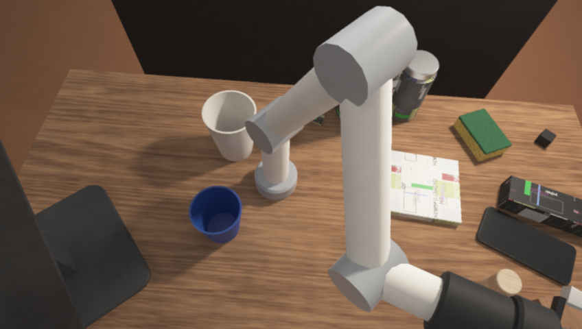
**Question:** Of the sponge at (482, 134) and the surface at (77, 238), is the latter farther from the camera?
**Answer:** Nope.

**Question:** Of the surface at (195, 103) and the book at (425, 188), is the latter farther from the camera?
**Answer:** Nope.

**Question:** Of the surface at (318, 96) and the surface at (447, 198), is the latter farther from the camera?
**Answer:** Yep.

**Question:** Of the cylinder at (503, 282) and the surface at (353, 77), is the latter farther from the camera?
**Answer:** Nope.

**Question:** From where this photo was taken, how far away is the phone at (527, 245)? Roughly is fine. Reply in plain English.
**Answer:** It's 625 millimeters away.

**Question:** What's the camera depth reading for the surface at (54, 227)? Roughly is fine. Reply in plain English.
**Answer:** Maybe 619 millimeters.

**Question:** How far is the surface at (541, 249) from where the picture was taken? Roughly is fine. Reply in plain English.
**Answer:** 623 millimeters from the camera.

